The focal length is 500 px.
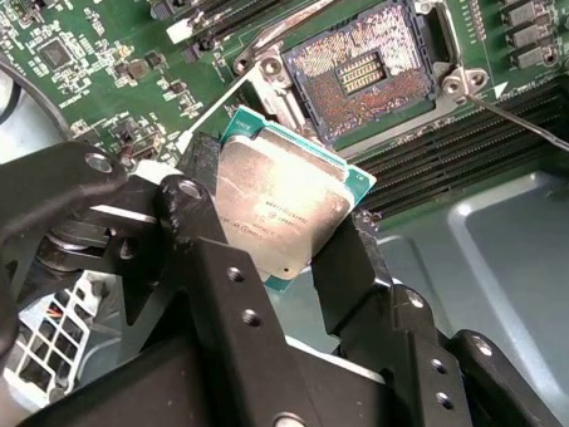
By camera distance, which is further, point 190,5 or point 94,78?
point 94,78

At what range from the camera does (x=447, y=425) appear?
0.270ft

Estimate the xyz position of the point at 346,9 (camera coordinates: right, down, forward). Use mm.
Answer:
(26, -87, 217)

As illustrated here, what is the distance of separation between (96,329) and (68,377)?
4.1cm

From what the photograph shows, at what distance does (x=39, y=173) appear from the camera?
0.090 metres

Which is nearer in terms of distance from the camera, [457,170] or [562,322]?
[562,322]

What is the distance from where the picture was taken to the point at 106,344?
1.048ft

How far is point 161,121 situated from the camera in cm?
24.2

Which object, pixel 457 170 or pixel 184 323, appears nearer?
pixel 184 323

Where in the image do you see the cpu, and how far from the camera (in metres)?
(284, 195), 0.143 metres

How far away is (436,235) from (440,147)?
46mm

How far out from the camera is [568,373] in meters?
0.188

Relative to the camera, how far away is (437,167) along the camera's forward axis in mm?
266

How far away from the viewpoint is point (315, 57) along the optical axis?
22.7cm

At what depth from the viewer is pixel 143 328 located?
0.104m

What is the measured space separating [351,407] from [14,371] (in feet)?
0.697

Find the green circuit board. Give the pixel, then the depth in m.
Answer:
(93, 1), 0.209 m

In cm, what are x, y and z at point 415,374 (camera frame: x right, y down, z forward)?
(2.4, 2.9, 9.2)

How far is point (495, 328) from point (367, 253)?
4.28 inches

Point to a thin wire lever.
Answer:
(553,138)
